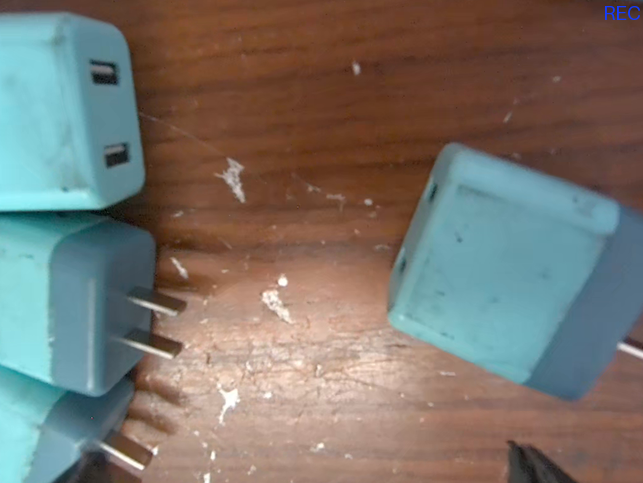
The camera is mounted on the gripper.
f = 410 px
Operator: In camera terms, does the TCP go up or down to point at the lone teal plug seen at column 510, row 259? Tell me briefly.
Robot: Go up.
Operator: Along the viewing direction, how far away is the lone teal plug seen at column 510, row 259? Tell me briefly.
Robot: Depth: 0.086 metres.
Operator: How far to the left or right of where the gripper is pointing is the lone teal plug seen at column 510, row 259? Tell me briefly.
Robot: Approximately 0.045 metres right.
